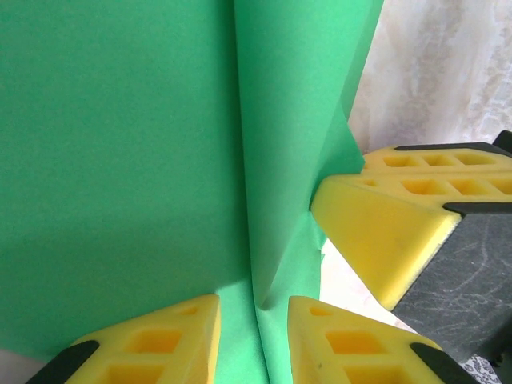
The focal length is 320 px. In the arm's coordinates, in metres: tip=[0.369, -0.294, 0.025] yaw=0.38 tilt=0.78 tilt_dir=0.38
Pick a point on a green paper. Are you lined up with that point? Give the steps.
Green paper: pixel (134, 184)
Spot straight below the gripper: (240, 298)
Error right in the picture ≈ -0.026 m
Error up in the picture ≈ 0.046 m
Picture right, in the arm's axes = (cos(yaw), sin(yaw)) = (cos(0.38), sin(0.38)) = (0.929, 0.371)
Picture up, in the arm's axes = (-sin(yaw), cos(yaw)) = (-0.371, 0.929)
Move = error right × picture right + error up × picture up = -0.026 × (0.929, 0.371) + 0.046 × (-0.371, 0.929) = (-0.041, 0.033) m
Goal = tip + move = (0.369, -0.294) + (-0.041, 0.033) = (0.328, -0.261) m
Length of the move = √((-0.041)² + 0.033²) = 0.053 m
Lined up (within 0.02 m)? 0.053 ≥ 0.02, so no
